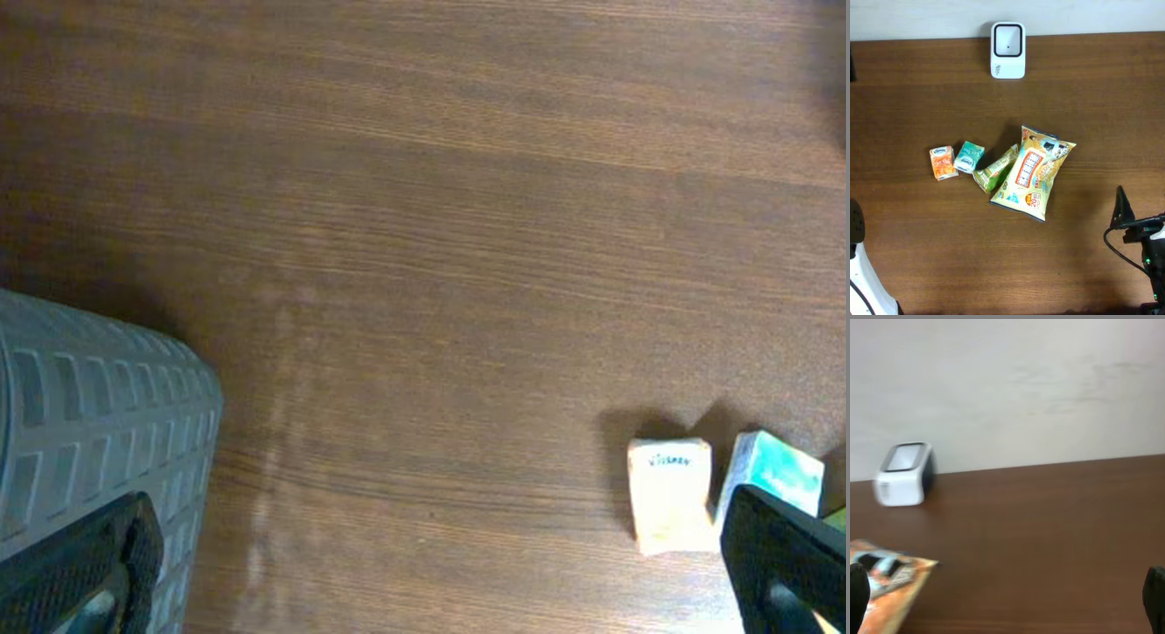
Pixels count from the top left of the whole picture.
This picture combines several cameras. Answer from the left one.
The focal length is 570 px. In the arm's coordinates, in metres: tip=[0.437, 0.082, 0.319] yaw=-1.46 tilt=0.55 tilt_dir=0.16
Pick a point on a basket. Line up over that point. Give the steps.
Basket: at (93, 424)
Where the gripper would land: (459, 407)
Error right in the picture ≈ -0.155 m
Error up in the picture ≈ 0.002 m
Picture right, in the arm's axes = (cos(yaw), sin(yaw)) = (cos(-1.46), sin(-1.46)) = (0.111, -0.994)
Picture up, in the arm's axes = (-sin(yaw), cos(yaw)) = (0.994, 0.111)
Move = error right * picture right + error up * picture up = -0.155 * (0.111, -0.994) + 0.002 * (0.994, 0.111) = (-0.015, 0.154) m
New position = tip + move = (0.437, 0.082) + (-0.015, 0.154) = (0.422, 0.236) m
Distance to move = sqrt((-0.015)^2 + 0.154^2) = 0.155 m
Lined up already (within 0.02 m)? 0.155 >= 0.02, so no
